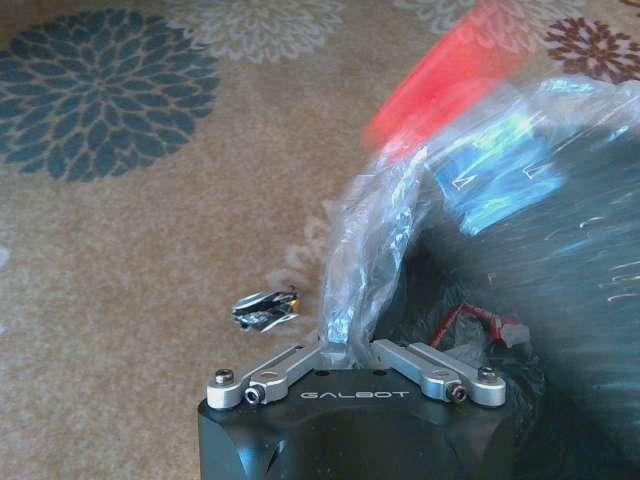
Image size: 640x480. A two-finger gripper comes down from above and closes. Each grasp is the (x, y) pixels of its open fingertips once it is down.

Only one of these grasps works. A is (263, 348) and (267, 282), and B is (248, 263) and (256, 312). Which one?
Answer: A

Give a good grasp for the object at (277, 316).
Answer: [[264, 290], [269, 339]]

